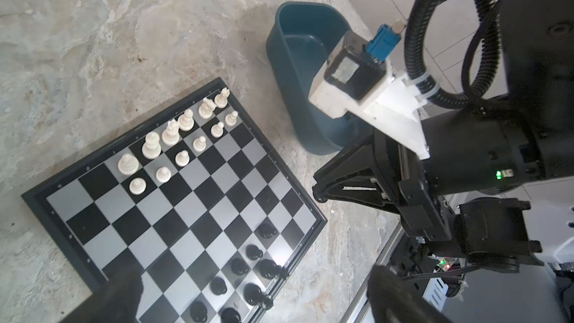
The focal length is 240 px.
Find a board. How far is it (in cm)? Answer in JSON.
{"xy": [176, 231], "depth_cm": 26.8}
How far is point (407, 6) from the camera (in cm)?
58.2
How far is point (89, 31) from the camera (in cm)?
31.9
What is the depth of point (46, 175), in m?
0.25
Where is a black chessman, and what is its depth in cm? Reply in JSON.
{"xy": [231, 322], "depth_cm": 25.4}
